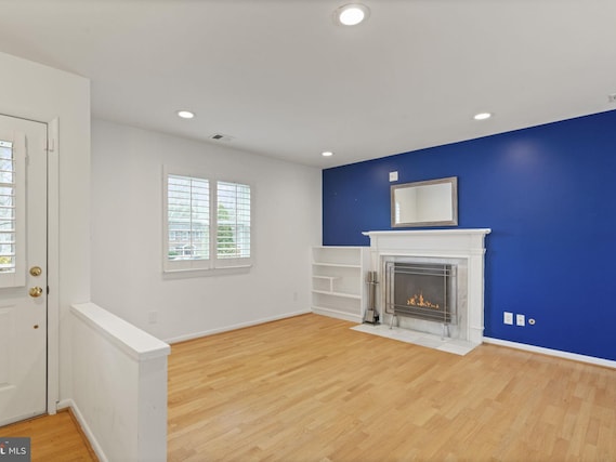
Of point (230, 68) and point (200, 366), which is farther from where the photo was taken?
point (200, 366)

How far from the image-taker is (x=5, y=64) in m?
2.21

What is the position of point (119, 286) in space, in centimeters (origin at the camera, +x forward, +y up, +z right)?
(357, -60, -205)

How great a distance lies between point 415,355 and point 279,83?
121 inches

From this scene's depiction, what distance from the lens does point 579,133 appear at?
3.52m

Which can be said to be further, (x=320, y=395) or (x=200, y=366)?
(x=200, y=366)

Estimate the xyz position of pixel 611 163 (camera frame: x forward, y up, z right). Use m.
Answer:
(3.35, 0.67, 3.01)

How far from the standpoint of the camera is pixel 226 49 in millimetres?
2178

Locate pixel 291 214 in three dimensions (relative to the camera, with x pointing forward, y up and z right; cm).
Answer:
(547, 27, -27)

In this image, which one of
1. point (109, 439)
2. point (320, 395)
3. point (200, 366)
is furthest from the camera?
point (200, 366)

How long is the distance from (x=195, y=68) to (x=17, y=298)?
203cm

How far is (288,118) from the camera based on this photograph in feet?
11.3

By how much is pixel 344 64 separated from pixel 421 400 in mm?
2622

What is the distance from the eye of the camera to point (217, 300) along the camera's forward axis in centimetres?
441

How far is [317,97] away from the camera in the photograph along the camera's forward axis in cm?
295

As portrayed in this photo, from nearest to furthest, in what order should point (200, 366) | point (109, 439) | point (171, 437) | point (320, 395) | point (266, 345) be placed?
point (109, 439) < point (171, 437) < point (320, 395) < point (200, 366) < point (266, 345)

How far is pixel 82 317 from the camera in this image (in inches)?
85.1

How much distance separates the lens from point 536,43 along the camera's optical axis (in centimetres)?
214

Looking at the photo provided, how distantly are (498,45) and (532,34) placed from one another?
0.18m

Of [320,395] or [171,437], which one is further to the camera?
[320,395]

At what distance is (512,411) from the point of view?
2.48 m

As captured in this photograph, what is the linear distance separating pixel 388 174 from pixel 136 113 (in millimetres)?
3473

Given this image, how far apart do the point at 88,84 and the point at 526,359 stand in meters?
4.83
